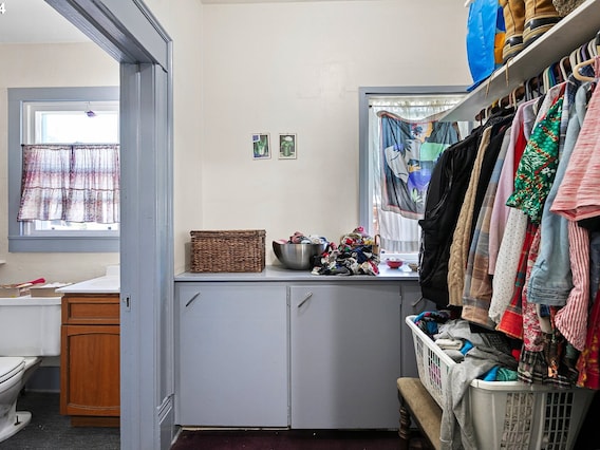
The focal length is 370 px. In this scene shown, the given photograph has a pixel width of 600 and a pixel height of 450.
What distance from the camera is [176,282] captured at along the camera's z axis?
6.54 feet

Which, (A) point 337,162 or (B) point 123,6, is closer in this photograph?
(B) point 123,6

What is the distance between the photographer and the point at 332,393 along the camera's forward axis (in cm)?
201

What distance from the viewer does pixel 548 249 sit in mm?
888

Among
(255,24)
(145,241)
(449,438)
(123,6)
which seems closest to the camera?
(449,438)

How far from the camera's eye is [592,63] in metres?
0.94

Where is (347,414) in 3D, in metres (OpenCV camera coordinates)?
(0.25, 1.03, 2.01)

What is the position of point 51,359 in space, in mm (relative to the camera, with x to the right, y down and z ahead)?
(-1730, 937, 2560)

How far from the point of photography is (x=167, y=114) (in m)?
1.89

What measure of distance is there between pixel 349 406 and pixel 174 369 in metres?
0.96

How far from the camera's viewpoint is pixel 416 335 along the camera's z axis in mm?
1478

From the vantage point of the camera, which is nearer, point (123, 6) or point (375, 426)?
point (123, 6)

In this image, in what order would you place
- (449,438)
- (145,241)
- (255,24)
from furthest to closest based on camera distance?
(255,24)
(145,241)
(449,438)

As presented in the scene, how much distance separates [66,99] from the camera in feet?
8.63

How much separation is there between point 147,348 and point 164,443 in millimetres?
527

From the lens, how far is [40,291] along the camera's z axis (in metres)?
2.34

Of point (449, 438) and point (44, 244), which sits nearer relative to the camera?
point (449, 438)

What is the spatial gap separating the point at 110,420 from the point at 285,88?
2324mm

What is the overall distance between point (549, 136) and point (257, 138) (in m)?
1.85

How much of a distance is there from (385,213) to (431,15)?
1.36 metres

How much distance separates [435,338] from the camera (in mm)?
1371

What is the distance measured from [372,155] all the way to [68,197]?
2.18 meters

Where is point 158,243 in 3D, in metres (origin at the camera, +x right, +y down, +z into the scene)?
(-0.68, 0.09, 1.78)
